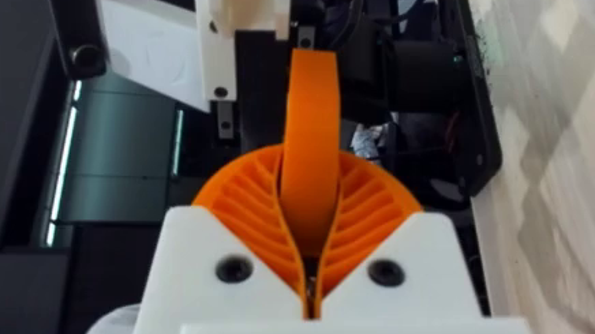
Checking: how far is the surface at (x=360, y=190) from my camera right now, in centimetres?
The camera is 16.8 cm from the surface at (x=360, y=190).
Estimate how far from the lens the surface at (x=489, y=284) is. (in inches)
About 15.6 in.
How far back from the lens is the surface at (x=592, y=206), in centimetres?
Somewhere near 26.4 cm.
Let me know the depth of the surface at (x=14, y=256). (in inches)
82.0 in, roughly.
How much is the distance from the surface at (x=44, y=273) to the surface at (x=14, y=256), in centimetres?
Around 15.6 cm.
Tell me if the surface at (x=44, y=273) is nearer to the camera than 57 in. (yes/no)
no
